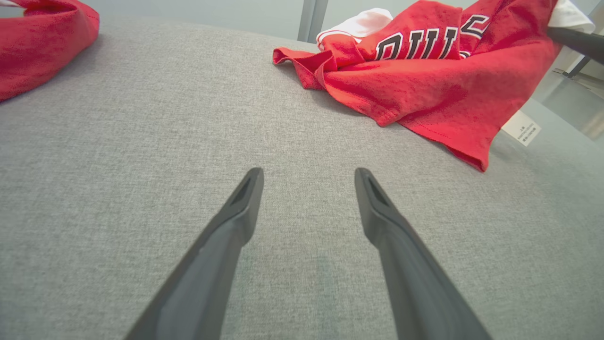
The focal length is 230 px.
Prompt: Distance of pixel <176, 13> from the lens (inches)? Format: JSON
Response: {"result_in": 23.7}

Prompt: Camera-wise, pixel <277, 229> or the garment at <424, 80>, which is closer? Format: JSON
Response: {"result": "pixel <277, 229>"}

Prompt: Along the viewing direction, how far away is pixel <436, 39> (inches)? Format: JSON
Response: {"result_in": 9.0}

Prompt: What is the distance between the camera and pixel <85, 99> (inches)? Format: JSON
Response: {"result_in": 7.1}

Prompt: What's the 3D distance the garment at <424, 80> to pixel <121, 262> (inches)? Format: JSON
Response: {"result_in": 10.9}

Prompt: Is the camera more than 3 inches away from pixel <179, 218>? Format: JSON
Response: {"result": true}

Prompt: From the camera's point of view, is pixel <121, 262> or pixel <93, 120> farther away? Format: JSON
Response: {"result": "pixel <93, 120>"}

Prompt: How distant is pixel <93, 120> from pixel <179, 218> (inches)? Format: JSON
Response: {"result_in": 4.4}

